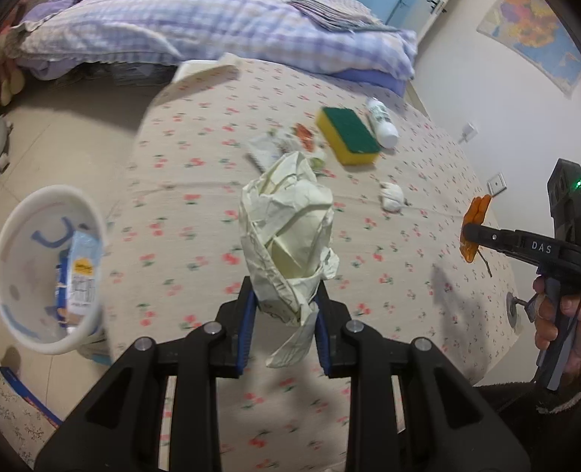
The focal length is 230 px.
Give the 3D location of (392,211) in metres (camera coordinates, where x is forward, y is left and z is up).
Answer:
(0.275, -0.131, 0.030)

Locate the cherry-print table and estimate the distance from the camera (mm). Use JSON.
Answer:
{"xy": [201, 223], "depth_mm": 193}

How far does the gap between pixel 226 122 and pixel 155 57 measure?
1.404ft

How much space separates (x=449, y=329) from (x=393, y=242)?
14.6 cm

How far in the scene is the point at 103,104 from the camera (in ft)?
1.80

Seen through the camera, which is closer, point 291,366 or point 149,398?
point 149,398

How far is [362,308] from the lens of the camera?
206 millimetres

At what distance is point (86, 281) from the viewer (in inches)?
7.47

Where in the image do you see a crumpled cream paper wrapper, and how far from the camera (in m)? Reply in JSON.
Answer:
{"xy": [288, 230], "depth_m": 0.095}

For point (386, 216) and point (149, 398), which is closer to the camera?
point (149, 398)

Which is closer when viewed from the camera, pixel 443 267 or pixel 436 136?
pixel 443 267

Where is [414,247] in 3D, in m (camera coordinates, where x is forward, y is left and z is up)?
(0.262, -0.157, -0.016)

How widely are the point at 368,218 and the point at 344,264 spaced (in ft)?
0.23

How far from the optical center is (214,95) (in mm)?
270

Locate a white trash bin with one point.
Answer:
(14, 260)

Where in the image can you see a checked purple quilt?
[178, 24]

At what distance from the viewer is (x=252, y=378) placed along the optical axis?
0.492ft

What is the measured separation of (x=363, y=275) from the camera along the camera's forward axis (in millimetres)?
221

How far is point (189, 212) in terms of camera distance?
0.19 m

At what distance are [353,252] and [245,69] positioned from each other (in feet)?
1.13

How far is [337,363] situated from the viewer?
0.07m
